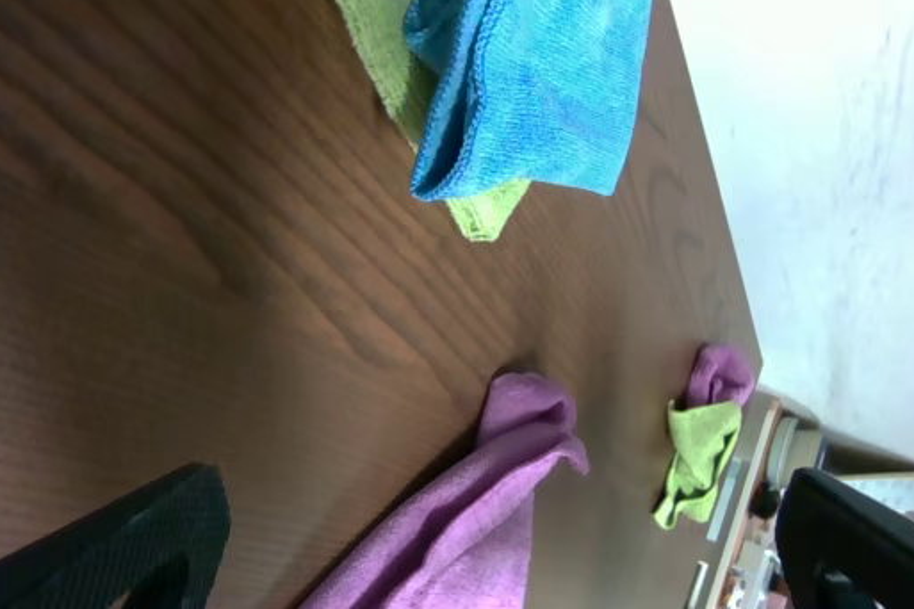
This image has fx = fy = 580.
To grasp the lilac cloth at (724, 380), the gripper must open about seven centimetres.
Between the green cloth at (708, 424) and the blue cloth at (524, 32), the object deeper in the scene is the green cloth.
